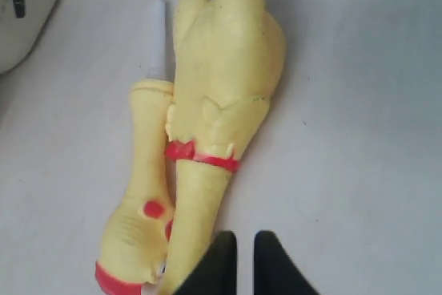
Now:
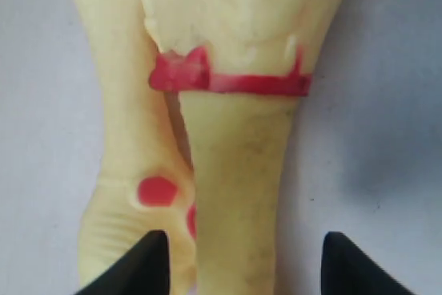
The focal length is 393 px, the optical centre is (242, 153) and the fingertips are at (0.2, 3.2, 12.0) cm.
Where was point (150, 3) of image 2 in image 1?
[170, 117]
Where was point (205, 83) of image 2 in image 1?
[191, 157]
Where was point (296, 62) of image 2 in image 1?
[232, 154]
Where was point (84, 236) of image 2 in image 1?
[110, 226]
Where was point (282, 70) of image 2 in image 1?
[225, 156]
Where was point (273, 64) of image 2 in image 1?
[222, 153]
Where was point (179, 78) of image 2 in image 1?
[180, 153]
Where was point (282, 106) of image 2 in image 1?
[222, 170]
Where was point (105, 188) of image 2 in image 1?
[126, 204]
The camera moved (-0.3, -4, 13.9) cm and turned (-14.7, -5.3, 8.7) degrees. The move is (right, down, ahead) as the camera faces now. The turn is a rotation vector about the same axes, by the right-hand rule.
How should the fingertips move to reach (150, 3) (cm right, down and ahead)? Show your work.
Same point in image 1: (170, 117)
Lens distortion: small
Without the rotation = (170, 117) rotated by (14.7, 5.3, -8.7) degrees = (192, 21)
Parallax in x = 192 − 150 = 42 px
Pixels from centre = 192 − 242 = -50 px
Depth = (focal length × move right − pixels from centre × move ahead) ÷ parallax = (393 × (-0.3) − (-50) × 13.9) ÷ 42 = (-117.9 − (-695)) ÷ 42 = 577.1 ÷ 42 = 13.7 cm
Right of the camera = (x − centre x) × depth ÷ focal length = (150 − 242) × 13.7 ÷ 393 = -3.2 cm
Down from the camera = (y − centre y) × depth ÷ focal length = (3 − 153) × 13.7 ÷ 393 = -5.2 cm
From the fingertips = (right, down, depth) − fingertips = (-3.2, -5.2, 13.7) − (0.2, 3.2, 12.0) = (-3.4, -8.4, 1.7) cm
Is that point where the fingertips would close? no
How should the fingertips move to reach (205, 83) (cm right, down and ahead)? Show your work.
Same point in image 1: (191, 157)
Lens distortion: small, but the parallax is too slight for a reliable depth
Depth ≈ 11.8 cm
Right of the camera = (x − centre x) × depth ÷ focal length = (205 − 242) × 11.8 ÷ 393 = -1.1 cm
Down from the camera = (y − centre y) × depth ÷ focal length = (83 − 153) × 11.8 ÷ 393 = -2.1 cm
From the fingertips = (right, down, depth) − fingertips = (-1.1, -2.1, 11.8) − (0.2, 3.2, 12.0) = (-1.3, -5.3, -0.2) cm
Is that point where the fingertips would close? no
